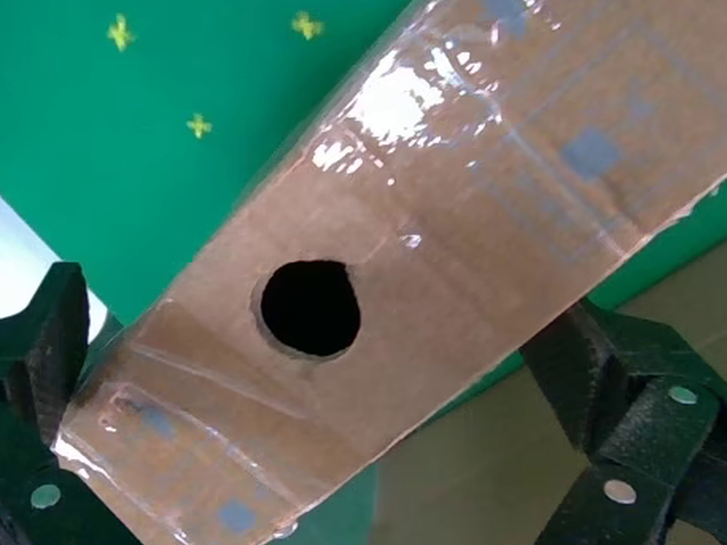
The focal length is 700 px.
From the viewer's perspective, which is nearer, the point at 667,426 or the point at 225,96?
the point at 667,426

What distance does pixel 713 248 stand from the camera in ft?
1.069

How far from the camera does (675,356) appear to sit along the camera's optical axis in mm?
123

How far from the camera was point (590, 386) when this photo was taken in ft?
0.414

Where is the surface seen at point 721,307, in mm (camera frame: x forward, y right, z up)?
(306, 143, -14)

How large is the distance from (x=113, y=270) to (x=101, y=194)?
1.68 inches

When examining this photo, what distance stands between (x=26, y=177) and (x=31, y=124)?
0.095 feet

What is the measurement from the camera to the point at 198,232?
341mm

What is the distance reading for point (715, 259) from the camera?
321 mm

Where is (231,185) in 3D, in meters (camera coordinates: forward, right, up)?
(0.328, -0.064, 0.042)

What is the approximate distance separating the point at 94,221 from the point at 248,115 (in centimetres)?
10.3

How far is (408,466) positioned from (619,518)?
29.8 centimetres

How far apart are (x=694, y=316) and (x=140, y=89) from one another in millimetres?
263

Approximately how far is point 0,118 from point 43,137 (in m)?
0.025

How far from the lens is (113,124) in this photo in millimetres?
322

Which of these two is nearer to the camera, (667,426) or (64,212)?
(667,426)

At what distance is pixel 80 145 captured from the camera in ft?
1.076

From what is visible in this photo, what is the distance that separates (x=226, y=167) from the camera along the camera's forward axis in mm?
325

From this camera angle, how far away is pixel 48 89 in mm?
318

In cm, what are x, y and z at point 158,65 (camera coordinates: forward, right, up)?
(30.8, -9.5, 9.6)
